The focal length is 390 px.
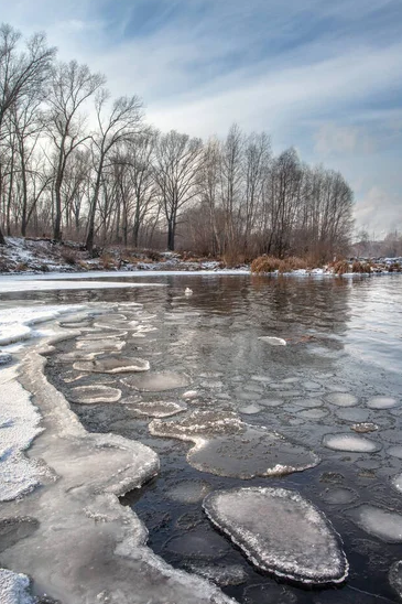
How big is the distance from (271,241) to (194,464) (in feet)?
105

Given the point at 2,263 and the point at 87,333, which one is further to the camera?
the point at 2,263

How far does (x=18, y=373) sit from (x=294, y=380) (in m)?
2.45

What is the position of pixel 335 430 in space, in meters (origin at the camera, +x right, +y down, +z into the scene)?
(0.85, 0.81, 2.47)

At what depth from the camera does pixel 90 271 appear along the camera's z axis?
70.6 feet

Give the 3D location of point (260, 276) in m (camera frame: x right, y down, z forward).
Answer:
(3.22, -1.40, 21.13)

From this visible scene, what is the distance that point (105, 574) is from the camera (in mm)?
1282

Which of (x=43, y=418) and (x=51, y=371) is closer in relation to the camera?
(x=43, y=418)

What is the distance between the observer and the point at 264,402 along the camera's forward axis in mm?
2947

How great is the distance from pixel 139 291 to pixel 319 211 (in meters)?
39.0

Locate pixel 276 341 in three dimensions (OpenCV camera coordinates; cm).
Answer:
(97, 50, 496)

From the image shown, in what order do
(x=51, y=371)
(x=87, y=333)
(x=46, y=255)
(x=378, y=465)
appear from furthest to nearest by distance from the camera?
(x=46, y=255) > (x=87, y=333) > (x=51, y=371) > (x=378, y=465)

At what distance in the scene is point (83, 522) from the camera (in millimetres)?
1545

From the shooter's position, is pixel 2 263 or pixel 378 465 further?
pixel 2 263

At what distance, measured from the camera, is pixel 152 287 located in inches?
519

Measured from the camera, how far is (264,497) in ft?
5.76

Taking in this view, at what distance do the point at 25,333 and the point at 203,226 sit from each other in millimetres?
32578

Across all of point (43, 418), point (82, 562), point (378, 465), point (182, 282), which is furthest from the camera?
point (182, 282)

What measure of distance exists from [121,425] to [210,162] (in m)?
34.2

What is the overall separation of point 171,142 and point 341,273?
23936 mm

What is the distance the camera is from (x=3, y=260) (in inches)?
694

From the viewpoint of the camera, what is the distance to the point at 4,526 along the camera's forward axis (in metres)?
1.51

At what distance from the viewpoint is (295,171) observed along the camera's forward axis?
33737mm
